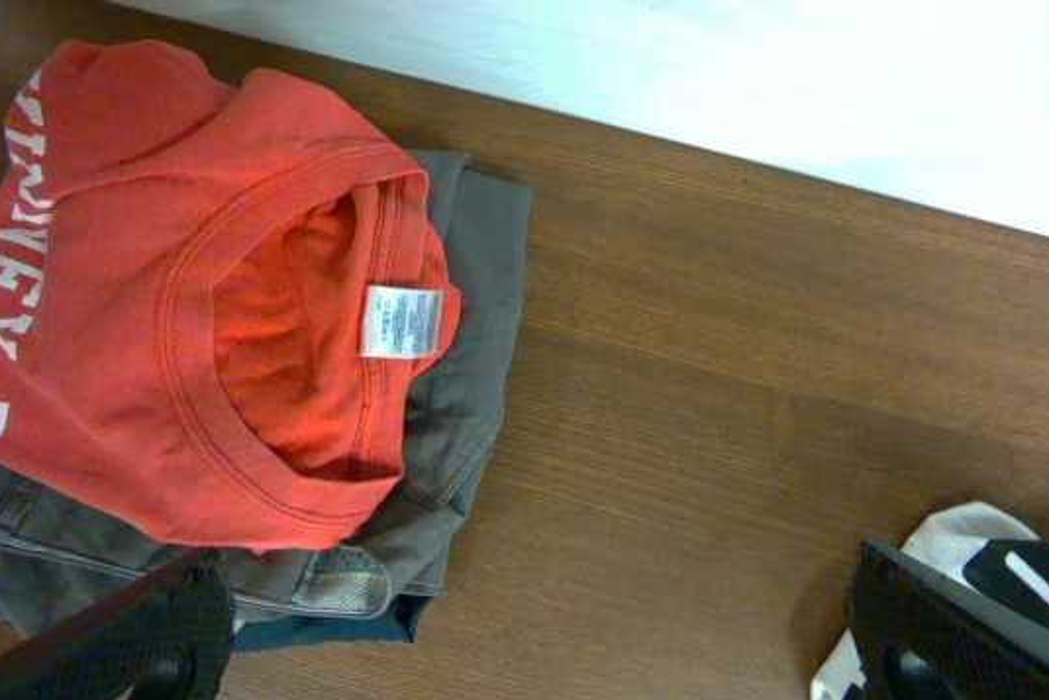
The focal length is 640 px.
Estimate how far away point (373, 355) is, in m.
0.296
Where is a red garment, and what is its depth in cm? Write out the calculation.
Location: (148, 371)
Opposite edges: (132, 522), (279, 73)
Size in pixels = √((279 − 132)² + (522 − 73)²) = 472 px
Real size ≈ 22.2 cm
Distance from the camera = focal length × real size ÷ size in pixels = 640 × 22.2 ÷ 472 = 30.1 cm
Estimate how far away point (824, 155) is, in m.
0.411
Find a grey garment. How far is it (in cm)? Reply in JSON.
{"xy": [57, 551], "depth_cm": 29.3}
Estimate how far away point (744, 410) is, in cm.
40.3
